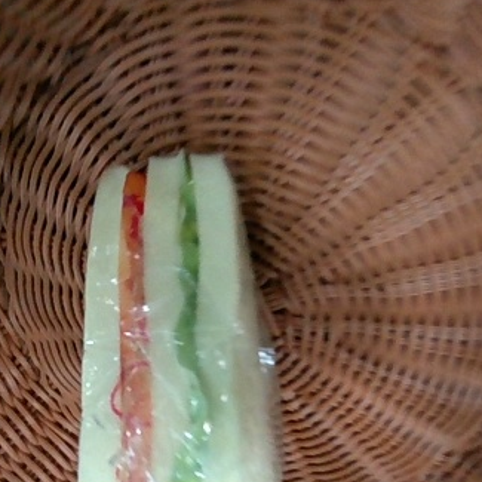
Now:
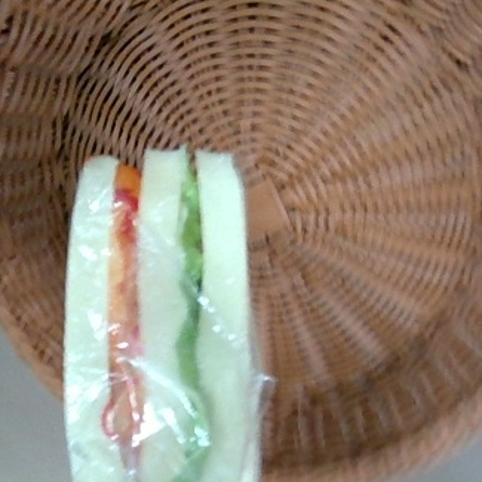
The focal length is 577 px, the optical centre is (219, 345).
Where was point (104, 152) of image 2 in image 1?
[46, 226]
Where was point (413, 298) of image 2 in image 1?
[437, 425]
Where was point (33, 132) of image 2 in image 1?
out of view
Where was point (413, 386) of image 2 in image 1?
out of view
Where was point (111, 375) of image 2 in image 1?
moved
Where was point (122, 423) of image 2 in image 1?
moved
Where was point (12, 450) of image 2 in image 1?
out of view
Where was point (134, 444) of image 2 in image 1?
moved
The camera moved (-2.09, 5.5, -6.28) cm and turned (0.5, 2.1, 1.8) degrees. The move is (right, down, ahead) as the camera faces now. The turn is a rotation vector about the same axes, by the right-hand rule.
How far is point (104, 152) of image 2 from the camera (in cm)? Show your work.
In image 1: (46, 226)
Lens distortion: small
Without the rotation = (46, 226) rotated by (-0.5, -2.1, -1.8) degrees = (19, 236)
Shift in x = 19 - 104 = -85 px
Pixels from centre = 19 - 219 = -200 px
Depth = (focal length × move right - pixels from centre × move ahead) / shift = (577 × (-2.09) - (-200) × (-6.28)) / (-85) = (-1205.93 - 1256) / (-85) = -2461.93 / (-85) = 29.0 cm
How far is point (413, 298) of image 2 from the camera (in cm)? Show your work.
In image 1: (437, 425)
Lens distortion: small
Without the rotation = (437, 425) rotated by (-0.5, -2.1, -1.8) degrees = (416, 423)
Shift in y = 423 - 298 = 125 px
Pixels from centre = 423 - 345 = 78 px
Depth = (focal length × move down - pixels from centre × move ahead) / shift = (577 × 5.5 - 78 × (-6.28)) / 125 = (3173.5 - (-489.84)) / 125 = 3663.34 / 125 = 29.3 cm
